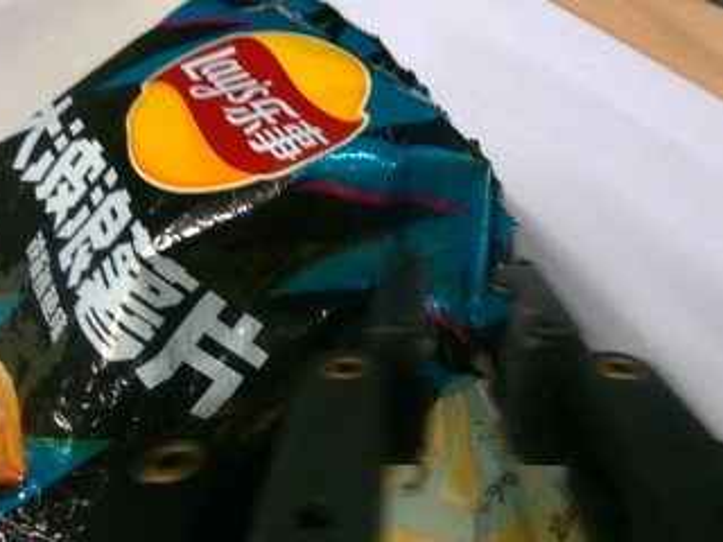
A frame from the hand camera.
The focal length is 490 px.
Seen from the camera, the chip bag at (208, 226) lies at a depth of 9.8 centimetres.
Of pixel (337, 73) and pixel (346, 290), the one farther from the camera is pixel (337, 73).
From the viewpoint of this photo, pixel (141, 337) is 9.9 centimetres away.
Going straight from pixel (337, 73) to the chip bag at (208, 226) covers 4.4 centimetres.
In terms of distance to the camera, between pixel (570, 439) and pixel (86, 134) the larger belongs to pixel (86, 134).
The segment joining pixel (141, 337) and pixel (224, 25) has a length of 7.7 centimetres.
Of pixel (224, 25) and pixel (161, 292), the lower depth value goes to pixel (161, 292).
